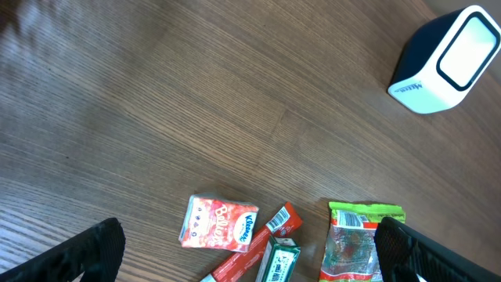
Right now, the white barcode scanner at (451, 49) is 38 centimetres from the gripper tips.
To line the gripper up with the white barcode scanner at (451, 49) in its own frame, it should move 26 centimetres right and 4 centimetres up.
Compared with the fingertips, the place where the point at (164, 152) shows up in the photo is higher.
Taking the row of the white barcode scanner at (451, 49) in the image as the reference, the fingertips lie below it.
